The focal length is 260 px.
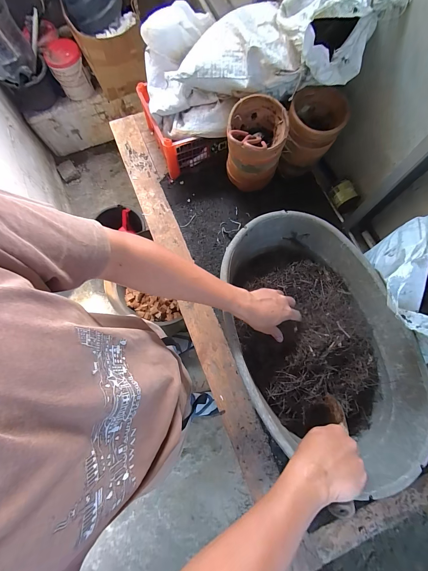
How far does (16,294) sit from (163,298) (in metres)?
1.043

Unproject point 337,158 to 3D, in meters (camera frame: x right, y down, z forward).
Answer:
(0.370, -0.382, 0.772)

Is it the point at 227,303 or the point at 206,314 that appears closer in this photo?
the point at 227,303

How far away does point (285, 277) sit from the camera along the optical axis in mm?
634

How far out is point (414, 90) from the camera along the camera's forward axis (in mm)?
560

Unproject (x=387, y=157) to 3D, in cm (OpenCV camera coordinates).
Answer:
(45.7, -33.7, 67.6)

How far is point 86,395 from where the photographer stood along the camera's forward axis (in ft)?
0.778

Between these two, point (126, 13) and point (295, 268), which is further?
point (126, 13)

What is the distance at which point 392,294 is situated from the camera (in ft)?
1.446

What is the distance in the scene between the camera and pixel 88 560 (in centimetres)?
110.7

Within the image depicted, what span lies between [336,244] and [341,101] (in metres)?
0.386

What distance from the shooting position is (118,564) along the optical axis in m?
1.083

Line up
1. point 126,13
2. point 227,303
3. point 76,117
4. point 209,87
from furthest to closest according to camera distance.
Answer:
point 76,117, point 126,13, point 209,87, point 227,303

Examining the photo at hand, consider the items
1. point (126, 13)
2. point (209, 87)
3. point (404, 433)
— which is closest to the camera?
point (404, 433)

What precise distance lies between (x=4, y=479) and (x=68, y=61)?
1693 mm

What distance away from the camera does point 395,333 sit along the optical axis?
554 millimetres

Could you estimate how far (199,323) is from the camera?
29.65 inches

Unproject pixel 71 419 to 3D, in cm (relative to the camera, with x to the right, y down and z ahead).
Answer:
(-12.3, 11.5, 22.2)

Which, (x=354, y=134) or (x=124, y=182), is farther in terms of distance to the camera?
(x=124, y=182)

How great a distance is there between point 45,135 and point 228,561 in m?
1.942

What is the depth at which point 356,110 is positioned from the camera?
665 mm

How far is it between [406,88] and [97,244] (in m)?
0.734

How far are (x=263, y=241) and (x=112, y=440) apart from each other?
53.2 cm
